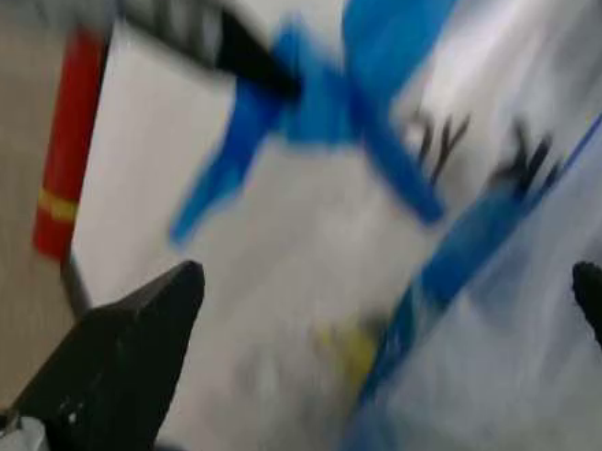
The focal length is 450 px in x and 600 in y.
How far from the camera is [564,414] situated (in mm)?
196

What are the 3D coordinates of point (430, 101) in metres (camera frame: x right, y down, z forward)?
(0.076, -0.055, 0.261)

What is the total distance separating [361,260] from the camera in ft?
0.826

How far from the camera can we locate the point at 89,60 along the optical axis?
85.4 centimetres

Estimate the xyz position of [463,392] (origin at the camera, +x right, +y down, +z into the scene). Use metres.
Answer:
(0.078, 0.061, 0.206)

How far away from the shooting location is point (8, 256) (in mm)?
847

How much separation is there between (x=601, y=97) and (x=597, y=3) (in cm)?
3.1

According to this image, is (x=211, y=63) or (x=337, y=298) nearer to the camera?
(x=211, y=63)

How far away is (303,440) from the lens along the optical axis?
0.236 m

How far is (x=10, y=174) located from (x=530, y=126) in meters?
1.167

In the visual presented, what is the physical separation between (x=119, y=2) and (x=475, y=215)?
16.0cm

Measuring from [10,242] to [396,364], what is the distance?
88.9cm

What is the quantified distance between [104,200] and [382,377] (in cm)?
65.2

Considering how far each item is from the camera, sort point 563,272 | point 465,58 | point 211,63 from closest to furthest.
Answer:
point 211,63 < point 563,272 < point 465,58

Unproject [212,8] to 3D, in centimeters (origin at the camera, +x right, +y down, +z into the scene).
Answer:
(-2.8, -5.3, 15.1)

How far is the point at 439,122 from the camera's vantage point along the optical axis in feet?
0.807

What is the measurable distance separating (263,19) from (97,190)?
1.492 feet

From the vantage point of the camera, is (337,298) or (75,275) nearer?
(337,298)

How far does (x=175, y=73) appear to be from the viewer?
1.993ft

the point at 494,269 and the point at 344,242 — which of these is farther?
the point at 344,242

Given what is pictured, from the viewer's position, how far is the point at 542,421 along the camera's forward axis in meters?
0.199

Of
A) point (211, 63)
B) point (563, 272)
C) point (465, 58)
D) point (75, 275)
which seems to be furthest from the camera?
point (75, 275)

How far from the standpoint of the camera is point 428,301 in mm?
214
